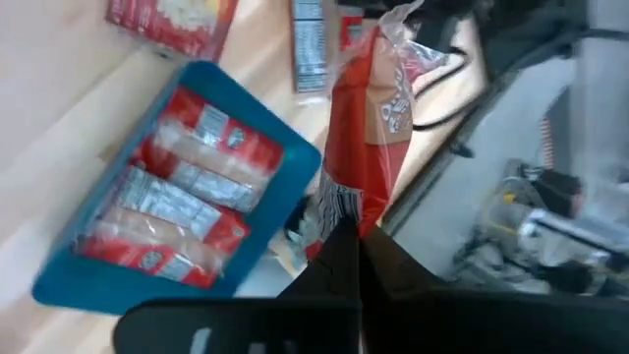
1. Can you measure the red packet near 369,117 to the blue tray near 59,285? Report lengths in mm. No need to be exact.
They're about 356 mm apart.
2. Can you measure point 251,174 to point 158,187? Report lengths in mm. No need to be exact.
They're about 101 mm apart.
3. Can you measure point 62,327 to point 381,101? Report lengths in mm. No need to be exact.
They're about 453 mm apart.
4. Can you measure point 128,306 to point 193,192? Report lengths in mm. No need to be exact.
They're about 145 mm apart.
